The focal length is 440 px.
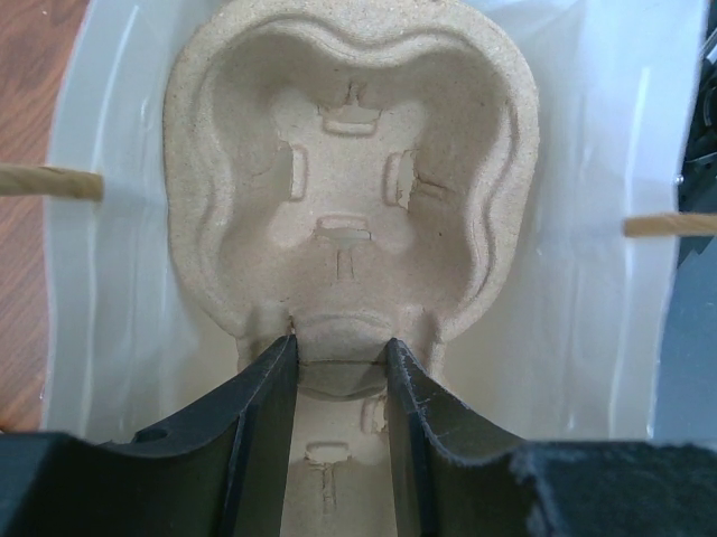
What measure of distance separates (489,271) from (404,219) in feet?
0.150

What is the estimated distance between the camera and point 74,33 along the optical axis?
30.3 centimetres

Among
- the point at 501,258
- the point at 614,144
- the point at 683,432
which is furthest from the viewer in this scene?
the point at 683,432

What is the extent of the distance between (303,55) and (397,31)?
0.028 meters

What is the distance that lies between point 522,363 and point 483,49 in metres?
0.098

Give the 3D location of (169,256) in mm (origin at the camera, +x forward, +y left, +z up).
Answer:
(128, 58, 5)

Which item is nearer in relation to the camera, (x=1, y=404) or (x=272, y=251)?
(x=272, y=251)

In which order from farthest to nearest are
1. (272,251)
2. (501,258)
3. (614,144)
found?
(272,251)
(501,258)
(614,144)

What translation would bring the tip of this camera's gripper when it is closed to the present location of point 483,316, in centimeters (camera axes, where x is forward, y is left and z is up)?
(0.5, -4.9, 0.9)

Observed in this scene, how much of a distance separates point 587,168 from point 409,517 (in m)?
0.102

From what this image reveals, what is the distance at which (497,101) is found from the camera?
128 mm

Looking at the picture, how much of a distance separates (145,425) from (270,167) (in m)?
0.090

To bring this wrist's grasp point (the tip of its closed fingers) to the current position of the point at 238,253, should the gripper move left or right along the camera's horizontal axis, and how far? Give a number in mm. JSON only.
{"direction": "left", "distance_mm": 34}

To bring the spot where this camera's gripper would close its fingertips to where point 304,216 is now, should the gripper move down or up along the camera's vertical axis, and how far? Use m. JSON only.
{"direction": "up", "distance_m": 0.046}

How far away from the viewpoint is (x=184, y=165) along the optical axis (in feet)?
0.408

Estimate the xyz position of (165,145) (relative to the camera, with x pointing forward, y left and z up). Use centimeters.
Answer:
(12.1, 5.6, 3.5)

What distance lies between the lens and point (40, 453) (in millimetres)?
33

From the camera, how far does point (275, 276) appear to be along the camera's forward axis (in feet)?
0.511

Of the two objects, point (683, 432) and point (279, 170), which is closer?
point (279, 170)

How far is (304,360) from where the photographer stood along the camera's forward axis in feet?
0.473

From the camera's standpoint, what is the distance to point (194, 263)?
0.435 feet

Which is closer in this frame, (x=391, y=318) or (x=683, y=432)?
(x=391, y=318)

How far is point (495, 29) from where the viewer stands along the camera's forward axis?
11.9cm

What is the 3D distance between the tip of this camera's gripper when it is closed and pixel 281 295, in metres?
0.026

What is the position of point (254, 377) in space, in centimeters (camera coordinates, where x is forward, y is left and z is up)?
(10.2, 2.6, -2.5)

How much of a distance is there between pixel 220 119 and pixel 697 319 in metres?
0.491

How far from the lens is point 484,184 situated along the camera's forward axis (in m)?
0.136
